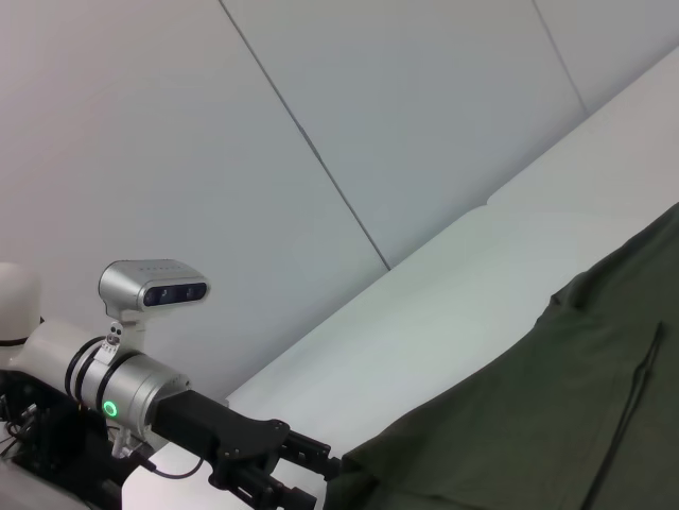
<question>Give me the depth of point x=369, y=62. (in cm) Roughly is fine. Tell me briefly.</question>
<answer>Point x=369, y=62 is at a depth of 85 cm.</answer>
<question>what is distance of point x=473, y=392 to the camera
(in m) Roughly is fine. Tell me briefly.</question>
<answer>The distance between the lens and point x=473, y=392 is 0.52 m.</answer>
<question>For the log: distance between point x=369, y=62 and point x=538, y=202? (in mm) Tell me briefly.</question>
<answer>In the real scene, point x=369, y=62 and point x=538, y=202 are separated by 285 mm, point to point.</answer>
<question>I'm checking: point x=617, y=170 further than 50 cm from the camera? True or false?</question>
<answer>true</answer>
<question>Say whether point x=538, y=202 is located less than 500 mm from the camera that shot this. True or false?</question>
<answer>false</answer>
